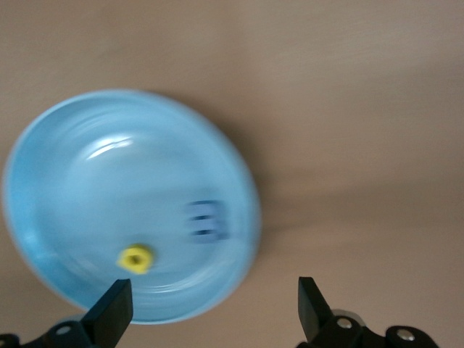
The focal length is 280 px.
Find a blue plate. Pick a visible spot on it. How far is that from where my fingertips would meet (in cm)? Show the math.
Where the fingertips would meet: pixel (216, 283), depth ≈ 16.4 cm
Blue plate: pixel (58, 160), depth ≈ 22.0 cm
Ahead = object depth − fingertip depth = 22.0 − 16.4 = 5.6 cm
Right of the fingertips ≈ -12.9 cm
Down from the fingertips ≈ -7.5 cm
Straight-line distance = √(ahead² + right² + down²) = √(5.6² + (-12.9)² + (-7.5)²) = 15.9 cm
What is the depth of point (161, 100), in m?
0.193
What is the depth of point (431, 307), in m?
0.253
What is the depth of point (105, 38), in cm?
20.2
